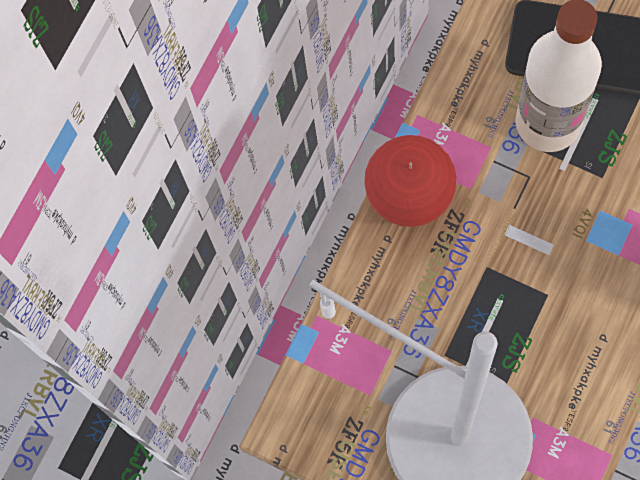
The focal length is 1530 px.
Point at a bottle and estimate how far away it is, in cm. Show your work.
Location: (560, 80)
Edges: (527, 63), (595, 86)
Size in pixels = √((595 - 527)² + (86 - 63)²) = 72 px
Real size ≈ 5.9 cm
Distance = focal length × real size / size in pixels = 1530 × 5.9 / 72 = 125.4 cm
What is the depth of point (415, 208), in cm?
131.0
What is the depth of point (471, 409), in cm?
111.5
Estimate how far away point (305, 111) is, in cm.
177.7
